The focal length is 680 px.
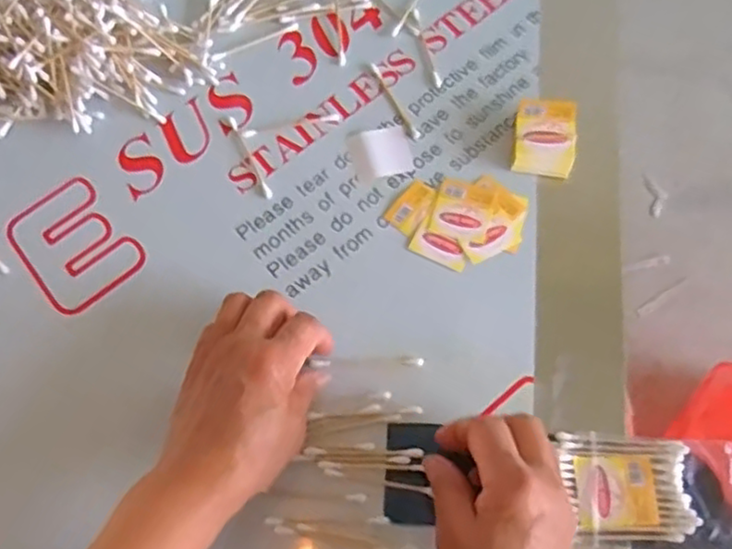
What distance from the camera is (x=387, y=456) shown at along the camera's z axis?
0.42 metres

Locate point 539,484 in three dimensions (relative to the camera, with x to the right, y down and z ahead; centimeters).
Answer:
(8.6, 10.4, 34.0)

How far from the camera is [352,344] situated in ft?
1.47

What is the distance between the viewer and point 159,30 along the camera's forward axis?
0.51 m

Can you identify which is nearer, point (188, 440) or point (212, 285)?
point (188, 440)

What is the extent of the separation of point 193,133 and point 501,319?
264 mm

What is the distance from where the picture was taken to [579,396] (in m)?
0.43

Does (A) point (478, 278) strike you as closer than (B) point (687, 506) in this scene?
No

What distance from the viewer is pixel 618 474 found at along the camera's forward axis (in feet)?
1.32

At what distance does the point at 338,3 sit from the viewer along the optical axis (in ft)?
1.76

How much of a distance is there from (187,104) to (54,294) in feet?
0.56

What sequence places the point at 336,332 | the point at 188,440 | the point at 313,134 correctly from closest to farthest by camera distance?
the point at 188,440
the point at 336,332
the point at 313,134

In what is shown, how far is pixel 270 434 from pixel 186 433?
45mm

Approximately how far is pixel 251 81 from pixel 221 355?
0.779 feet

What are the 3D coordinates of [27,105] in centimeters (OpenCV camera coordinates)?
(-25.1, -12.5, 50.5)

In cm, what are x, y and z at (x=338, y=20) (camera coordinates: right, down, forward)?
(-2.1, -19.8, 53.3)

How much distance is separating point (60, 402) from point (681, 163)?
0.87 meters

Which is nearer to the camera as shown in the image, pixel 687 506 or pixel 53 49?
pixel 687 506

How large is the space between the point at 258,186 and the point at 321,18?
149 mm

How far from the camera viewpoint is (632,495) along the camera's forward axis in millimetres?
396

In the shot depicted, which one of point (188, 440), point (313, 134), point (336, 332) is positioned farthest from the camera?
point (313, 134)

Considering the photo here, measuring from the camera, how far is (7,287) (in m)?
0.47

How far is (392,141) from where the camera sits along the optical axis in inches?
19.64
